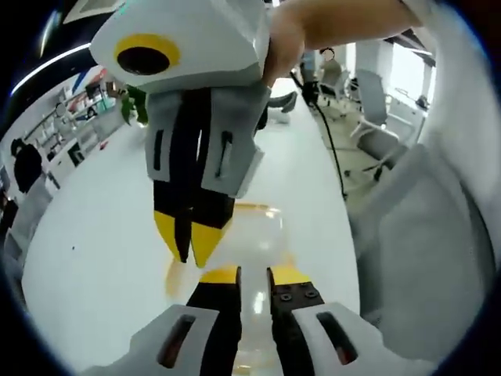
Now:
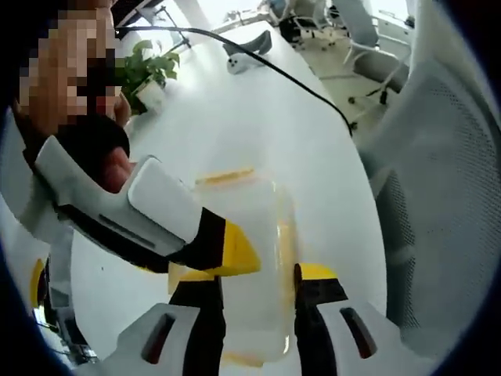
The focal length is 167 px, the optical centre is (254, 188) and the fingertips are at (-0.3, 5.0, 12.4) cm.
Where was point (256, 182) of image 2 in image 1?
[269, 217]
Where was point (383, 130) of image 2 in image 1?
[371, 199]
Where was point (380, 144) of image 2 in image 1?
[367, 211]
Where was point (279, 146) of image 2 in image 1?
[287, 193]
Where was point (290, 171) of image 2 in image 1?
[293, 215]
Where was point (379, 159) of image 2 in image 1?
[363, 225]
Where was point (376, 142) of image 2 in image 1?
[363, 210]
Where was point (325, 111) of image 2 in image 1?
[328, 171]
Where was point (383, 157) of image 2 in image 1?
[367, 223]
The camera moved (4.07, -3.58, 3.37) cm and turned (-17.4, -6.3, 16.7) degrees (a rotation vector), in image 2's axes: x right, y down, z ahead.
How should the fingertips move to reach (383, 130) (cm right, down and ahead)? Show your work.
Same point in image 1: (371, 199)
Lens distortion: too large to triangulate
Depth by eye ≈ 15.8 cm
Right of the camera ≈ 16.6 cm
Down from the camera ≈ -7.5 cm
Offset = (right, down, depth) - fingertips = (16.6, -7.5, 15.8) - (-0.3, 5.0, 12.4) = (16.9, -12.5, 3.4) cm
Is that point where the fingertips would close? no
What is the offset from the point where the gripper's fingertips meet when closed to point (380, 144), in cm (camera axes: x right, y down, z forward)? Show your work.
Same point in image 1: (367, 211)
Lens distortion: too large to triangulate
Depth by eye ≈ 16.8 cm
Right of the camera ≈ 16.7 cm
Down from the camera ≈ -5.8 cm
Offset = (right, down, depth) - fingertips = (16.7, -5.8, 16.8) - (-0.3, 5.0, 12.4) = (17.0, -10.8, 4.4) cm
Is that point where the fingertips would close? no
